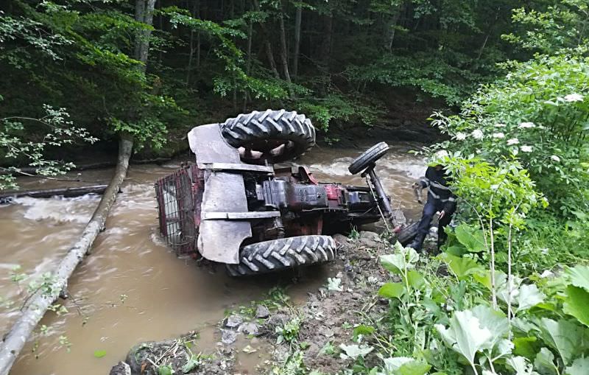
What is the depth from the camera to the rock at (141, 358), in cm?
221.5
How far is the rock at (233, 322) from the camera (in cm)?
261.7
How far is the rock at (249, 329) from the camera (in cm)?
250.6
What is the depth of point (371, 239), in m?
3.908
